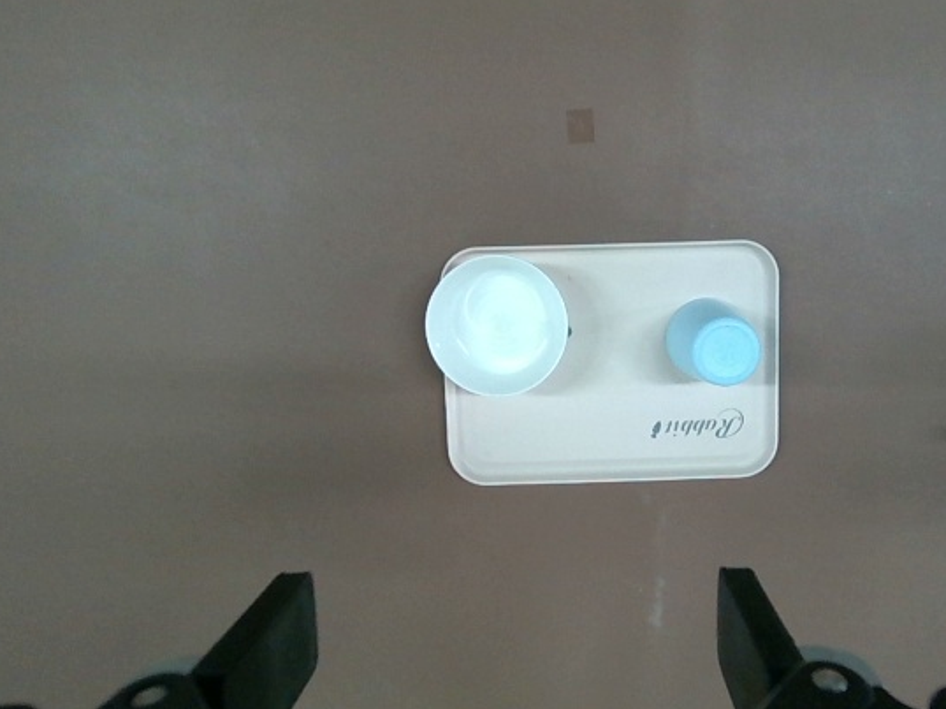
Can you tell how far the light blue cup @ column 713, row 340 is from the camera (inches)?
I'd estimate 21.1 inches.

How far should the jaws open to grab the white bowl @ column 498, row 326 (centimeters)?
Looks like 11.9 centimeters.

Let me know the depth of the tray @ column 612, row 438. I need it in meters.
0.638 meters or so.

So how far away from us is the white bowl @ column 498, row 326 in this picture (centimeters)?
Its depth is about 60.8 centimeters.

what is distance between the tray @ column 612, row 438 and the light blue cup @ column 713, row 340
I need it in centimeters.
Close to 15.6 centimeters.

